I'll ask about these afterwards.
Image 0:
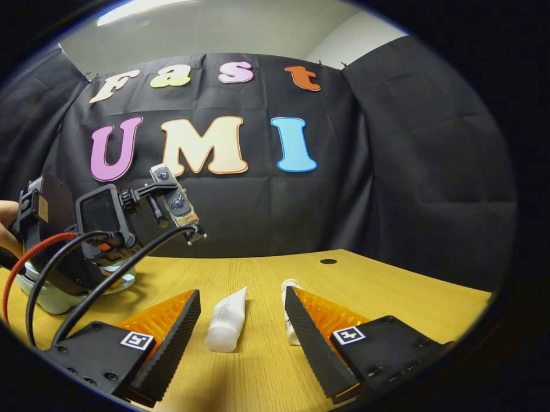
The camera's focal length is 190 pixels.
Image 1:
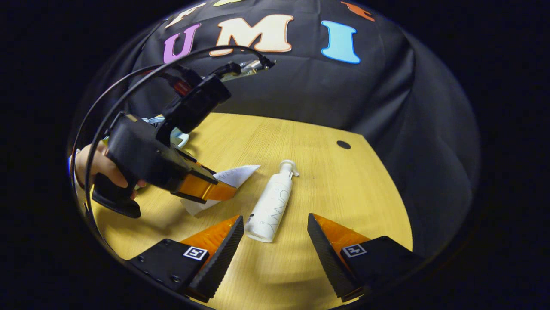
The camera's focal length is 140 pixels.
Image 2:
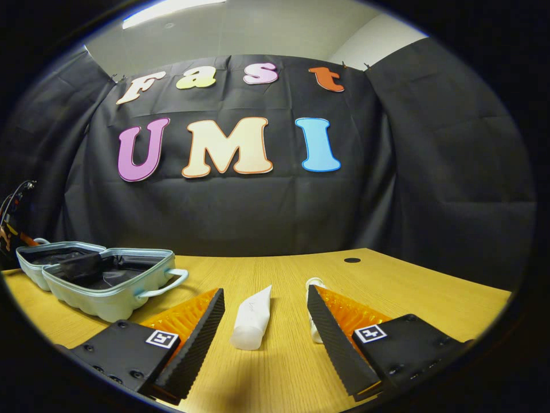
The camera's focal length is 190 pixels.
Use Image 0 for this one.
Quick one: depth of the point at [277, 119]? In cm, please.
86.5 cm

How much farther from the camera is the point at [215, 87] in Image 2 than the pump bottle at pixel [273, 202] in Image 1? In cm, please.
60.8 cm

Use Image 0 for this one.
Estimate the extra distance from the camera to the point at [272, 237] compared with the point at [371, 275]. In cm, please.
35.1 cm

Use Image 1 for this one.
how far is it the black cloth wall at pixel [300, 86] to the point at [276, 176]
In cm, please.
51.2 cm

